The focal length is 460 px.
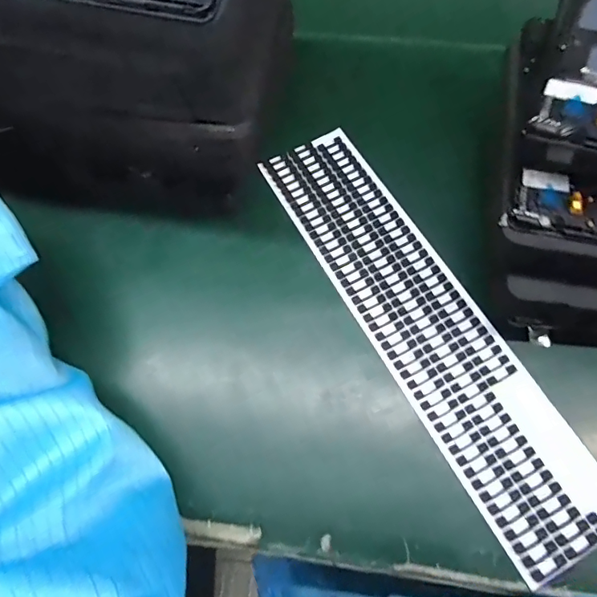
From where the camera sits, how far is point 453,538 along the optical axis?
0.247 meters

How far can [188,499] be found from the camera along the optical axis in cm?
26.6

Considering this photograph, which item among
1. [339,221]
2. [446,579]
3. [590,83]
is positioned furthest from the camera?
[339,221]

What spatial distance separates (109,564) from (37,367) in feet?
0.360

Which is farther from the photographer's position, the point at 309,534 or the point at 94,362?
the point at 94,362

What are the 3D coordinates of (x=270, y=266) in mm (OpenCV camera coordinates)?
(-19, -22, 318)

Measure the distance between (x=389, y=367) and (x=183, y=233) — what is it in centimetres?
17.0

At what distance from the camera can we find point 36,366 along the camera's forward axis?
0.238 metres

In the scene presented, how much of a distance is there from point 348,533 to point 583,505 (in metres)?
0.126

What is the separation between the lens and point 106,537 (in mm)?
188

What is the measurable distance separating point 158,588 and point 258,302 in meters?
0.176

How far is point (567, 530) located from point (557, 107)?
214mm

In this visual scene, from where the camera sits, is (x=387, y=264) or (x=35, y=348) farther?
(x=387, y=264)

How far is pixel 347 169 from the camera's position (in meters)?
0.337

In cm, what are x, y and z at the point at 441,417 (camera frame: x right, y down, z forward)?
(8.3, 6.9, 26.9)

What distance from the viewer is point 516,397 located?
0.883ft

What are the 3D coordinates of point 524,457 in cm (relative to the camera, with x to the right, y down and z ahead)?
(12.6, 8.8, 25.8)

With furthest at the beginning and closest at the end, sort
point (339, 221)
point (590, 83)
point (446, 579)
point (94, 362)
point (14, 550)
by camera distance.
point (339, 221) → point (94, 362) → point (446, 579) → point (590, 83) → point (14, 550)

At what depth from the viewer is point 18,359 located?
0.765 feet

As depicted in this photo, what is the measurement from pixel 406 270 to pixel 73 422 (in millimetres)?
209

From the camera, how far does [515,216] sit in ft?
0.737

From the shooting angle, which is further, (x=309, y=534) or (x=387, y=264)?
(x=387, y=264)

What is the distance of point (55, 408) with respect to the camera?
21.6 centimetres
